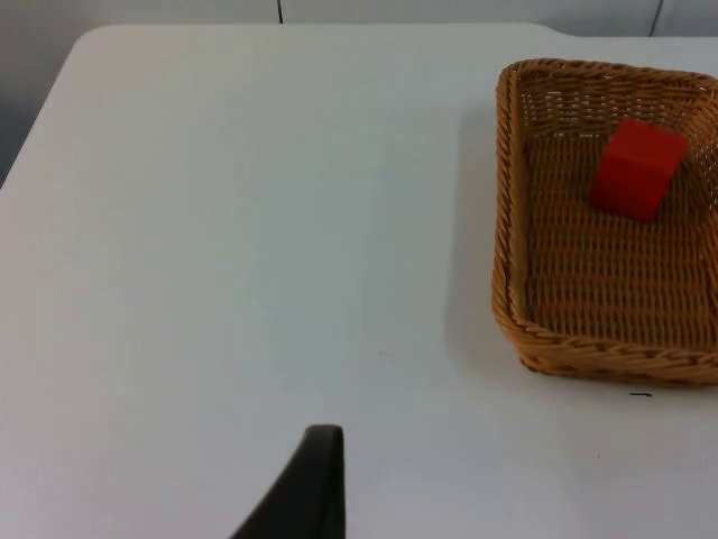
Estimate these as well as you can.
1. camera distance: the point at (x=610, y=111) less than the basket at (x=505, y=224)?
no
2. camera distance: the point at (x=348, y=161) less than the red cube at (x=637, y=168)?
no
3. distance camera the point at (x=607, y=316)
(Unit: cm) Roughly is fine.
47cm
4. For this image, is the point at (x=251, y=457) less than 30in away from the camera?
yes
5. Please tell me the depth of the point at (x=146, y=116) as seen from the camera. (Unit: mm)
638mm
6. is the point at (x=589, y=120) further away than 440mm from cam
yes
